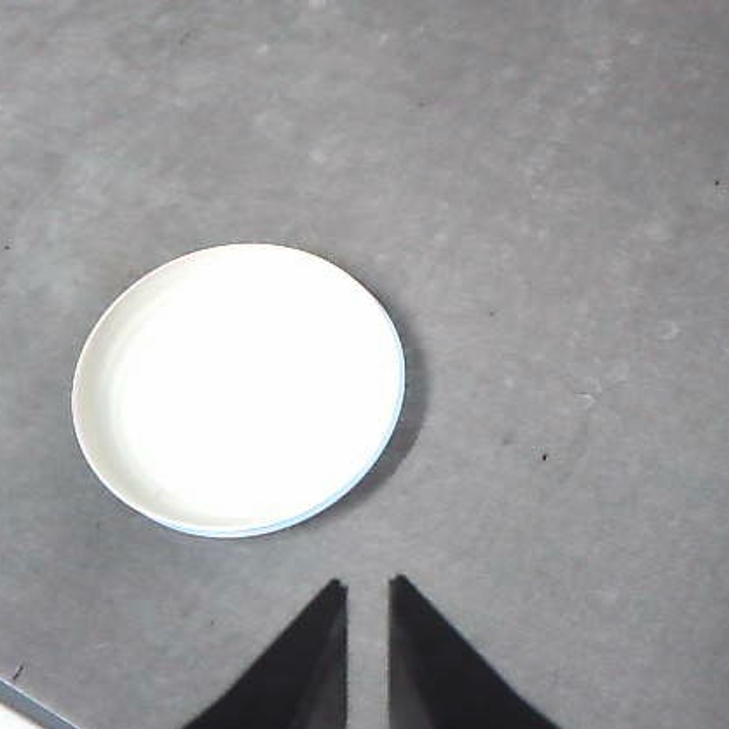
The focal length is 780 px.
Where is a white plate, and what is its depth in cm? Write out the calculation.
Location: (239, 384)
Edge pixels: (125, 501), (350, 277)
Size in the image = sqrt((350 - 125)**2 + (501 - 277)**2) = 317 px
True size ~ 19.8 cm
Depth = focal length * true size / size in the image = 780 * 19.8 / 317 = 48.7 cm
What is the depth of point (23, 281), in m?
0.584
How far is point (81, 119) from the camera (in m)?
0.657
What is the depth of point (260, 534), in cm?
47.1
